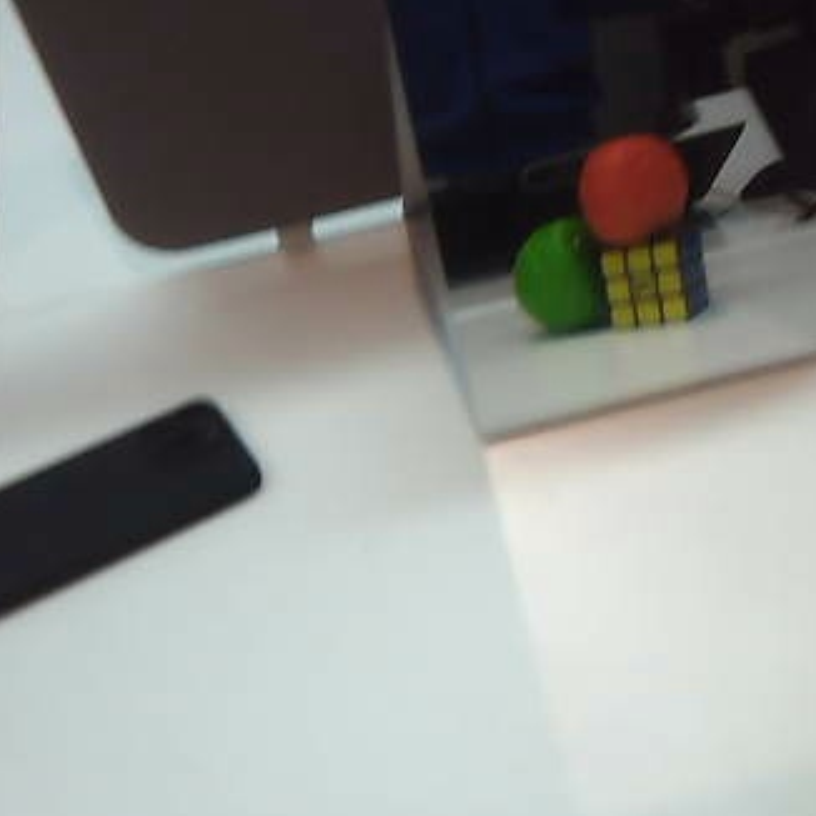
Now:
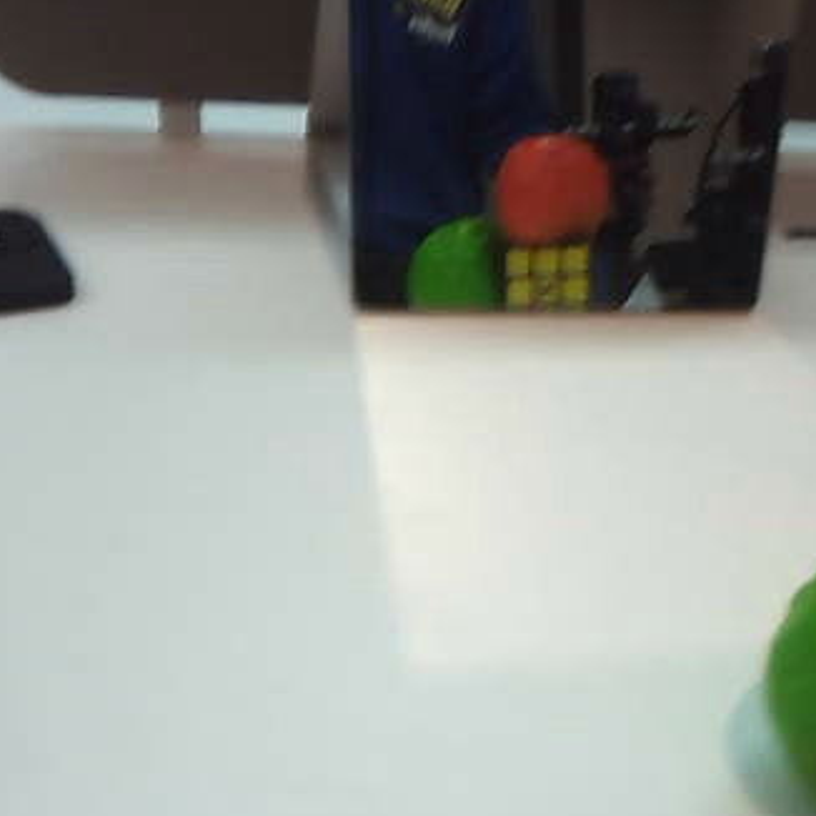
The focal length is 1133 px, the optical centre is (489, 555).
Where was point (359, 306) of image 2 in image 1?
[485, 435]
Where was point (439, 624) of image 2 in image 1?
[598, 773]
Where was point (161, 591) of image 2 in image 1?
[393, 779]
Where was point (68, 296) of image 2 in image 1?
[258, 483]
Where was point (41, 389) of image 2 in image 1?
[261, 589]
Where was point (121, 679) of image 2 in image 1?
out of view
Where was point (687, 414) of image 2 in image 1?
[777, 498]
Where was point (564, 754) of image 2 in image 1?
out of view
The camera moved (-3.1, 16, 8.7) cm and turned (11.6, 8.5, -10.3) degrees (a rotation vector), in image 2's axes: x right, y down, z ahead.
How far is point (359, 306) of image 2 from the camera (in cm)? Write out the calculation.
In image 1: (485, 435)
Lens distortion: small
With the camera's turn undone = (485, 435) rotated by (-11.6, -8.5, 10.3) degrees = (317, 650)
Parallax in y = 650 - 306 = 344 px
Pixels from centre = 650 - 555 = 95 px
Depth = (focal length * move down - pixels from centre * move ahead) / parallax = (1133 * 16 - 95 * 8.7) / 344 = (18128 - 826.5) / 344 = 17301.5 / 344 = 50.3 cm
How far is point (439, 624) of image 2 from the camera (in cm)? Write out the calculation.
In image 1: (598, 773)
Lens distortion: small
With the camera's turn undone = (598, 773) rotated by (-11.6, -8.5, 10.3) degrees = (367, 1025)
Parallax in y = 1025 - 624 = 401 px
Pixels from centre = 1025 - 555 = 470 px
Depth = (focal length * move down - pixels from centre * move ahead) / parallax = (1133 * 16 - 470 * 8.7) / 401 = (18128 - 4089) / 401 = 14039 / 401 = 35.0 cm
